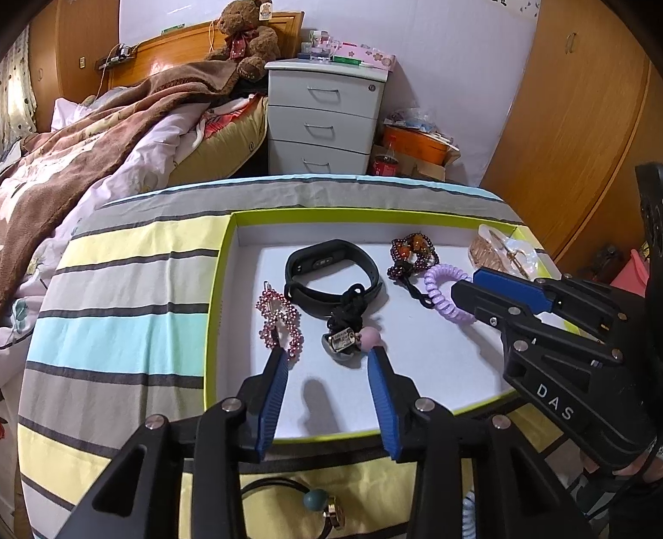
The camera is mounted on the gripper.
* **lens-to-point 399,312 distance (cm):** 18
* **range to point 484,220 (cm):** 22
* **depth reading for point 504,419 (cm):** 6
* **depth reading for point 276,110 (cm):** 80
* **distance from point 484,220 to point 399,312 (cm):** 14
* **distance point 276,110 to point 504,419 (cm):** 99
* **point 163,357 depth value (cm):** 13
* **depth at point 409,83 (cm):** 98
